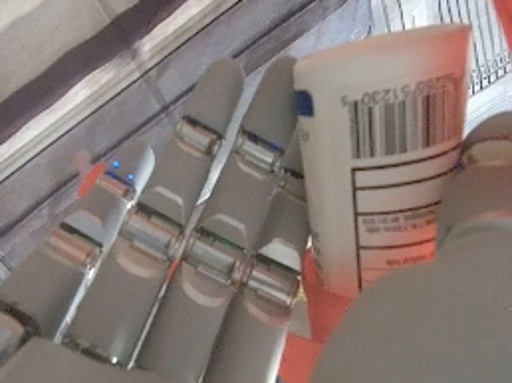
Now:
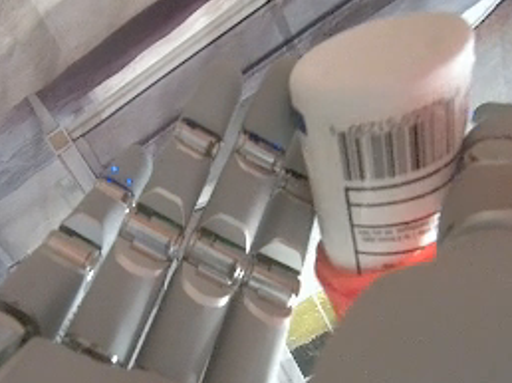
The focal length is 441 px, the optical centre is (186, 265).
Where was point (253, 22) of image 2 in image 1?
[130, 93]
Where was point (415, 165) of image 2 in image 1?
moved
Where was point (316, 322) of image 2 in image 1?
hidden
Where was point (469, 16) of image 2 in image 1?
hidden
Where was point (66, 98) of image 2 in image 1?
out of view
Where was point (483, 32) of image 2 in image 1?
hidden
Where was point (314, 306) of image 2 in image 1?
hidden
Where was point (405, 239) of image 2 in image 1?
moved
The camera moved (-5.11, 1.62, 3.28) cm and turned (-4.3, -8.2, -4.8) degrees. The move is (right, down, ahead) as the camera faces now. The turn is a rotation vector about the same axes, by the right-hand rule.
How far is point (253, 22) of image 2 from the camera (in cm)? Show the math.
Same point in image 1: (130, 93)
Lens distortion: small, but non-square pixels can throw off triangulation
Depth ≈ 52.4 cm
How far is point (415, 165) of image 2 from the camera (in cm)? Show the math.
Same point in image 1: it moved, so can't triangulate
Depth ≈ 9.2 cm
